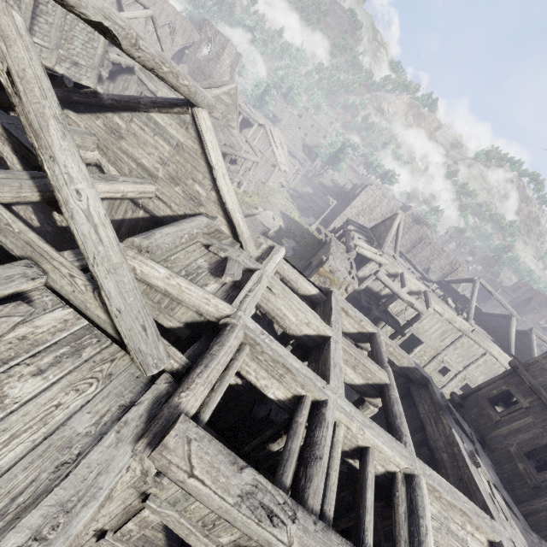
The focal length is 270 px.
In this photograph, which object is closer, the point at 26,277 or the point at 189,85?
the point at 26,277

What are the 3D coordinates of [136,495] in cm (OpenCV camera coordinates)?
(-166, 268, 330)

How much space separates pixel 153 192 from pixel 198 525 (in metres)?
7.51

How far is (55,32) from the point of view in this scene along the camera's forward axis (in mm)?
14125

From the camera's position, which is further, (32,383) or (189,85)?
(189,85)

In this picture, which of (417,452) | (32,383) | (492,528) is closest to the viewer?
(32,383)

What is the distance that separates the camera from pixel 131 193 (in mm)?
7121

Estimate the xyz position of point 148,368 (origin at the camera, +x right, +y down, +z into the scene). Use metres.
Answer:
(-1.68, 1.28, 3.67)

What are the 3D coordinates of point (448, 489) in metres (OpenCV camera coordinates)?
(3.41, 4.21, 5.33)

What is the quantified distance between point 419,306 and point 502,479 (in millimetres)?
11391

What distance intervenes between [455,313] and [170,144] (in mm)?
23119

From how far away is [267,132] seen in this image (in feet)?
122

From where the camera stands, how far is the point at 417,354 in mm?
22922

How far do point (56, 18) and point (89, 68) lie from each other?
2746 millimetres

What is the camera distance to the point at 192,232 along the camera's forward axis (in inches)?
255

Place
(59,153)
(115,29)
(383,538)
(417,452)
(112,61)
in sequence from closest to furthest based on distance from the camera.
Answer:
(59,153), (115,29), (383,538), (417,452), (112,61)

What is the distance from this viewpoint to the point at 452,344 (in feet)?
72.2

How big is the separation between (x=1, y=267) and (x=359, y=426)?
6026mm

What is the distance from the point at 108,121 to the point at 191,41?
134ft

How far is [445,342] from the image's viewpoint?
72.8 feet

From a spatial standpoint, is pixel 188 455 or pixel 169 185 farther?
pixel 169 185

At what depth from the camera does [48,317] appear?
352 cm

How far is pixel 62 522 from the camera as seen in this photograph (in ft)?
7.58
